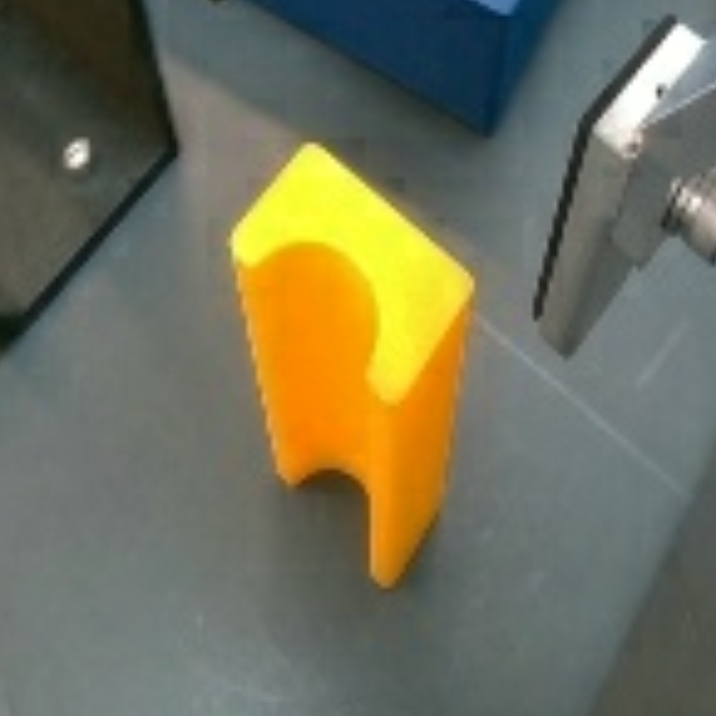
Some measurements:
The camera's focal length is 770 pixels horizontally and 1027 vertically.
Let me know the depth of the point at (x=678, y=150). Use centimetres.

10.4 centimetres

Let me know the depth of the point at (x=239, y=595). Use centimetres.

24.2 centimetres

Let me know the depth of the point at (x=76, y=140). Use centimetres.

29.7 centimetres

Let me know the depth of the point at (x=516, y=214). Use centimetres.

29.0 centimetres

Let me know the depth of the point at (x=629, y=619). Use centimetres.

23.7 centimetres

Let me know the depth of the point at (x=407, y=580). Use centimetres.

24.2 centimetres

